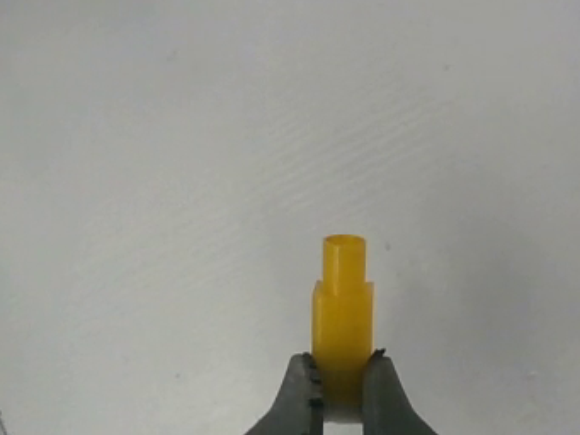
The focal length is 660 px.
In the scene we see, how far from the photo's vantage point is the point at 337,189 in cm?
27.0

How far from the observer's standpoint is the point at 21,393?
0.293 meters

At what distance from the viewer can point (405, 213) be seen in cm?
26.2

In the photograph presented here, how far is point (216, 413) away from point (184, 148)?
0.112m

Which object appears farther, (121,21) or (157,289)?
(121,21)

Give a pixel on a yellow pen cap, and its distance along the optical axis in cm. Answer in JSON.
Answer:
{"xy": [344, 306], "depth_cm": 13.7}

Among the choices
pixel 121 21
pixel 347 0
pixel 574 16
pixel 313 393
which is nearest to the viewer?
pixel 313 393

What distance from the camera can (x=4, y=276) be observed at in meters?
0.304

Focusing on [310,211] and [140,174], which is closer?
[310,211]

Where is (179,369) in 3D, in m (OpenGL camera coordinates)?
(-0.046, -0.064, -0.276)

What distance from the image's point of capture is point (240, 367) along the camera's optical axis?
0.269 meters

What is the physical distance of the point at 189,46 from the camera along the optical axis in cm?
29.7

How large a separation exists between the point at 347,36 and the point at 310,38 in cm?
1.6

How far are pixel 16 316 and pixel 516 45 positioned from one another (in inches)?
9.45

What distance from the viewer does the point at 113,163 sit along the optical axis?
11.74 inches

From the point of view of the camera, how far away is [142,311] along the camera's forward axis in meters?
0.284

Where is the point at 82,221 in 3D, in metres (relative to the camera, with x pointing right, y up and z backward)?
(-0.089, -0.003, -0.298)
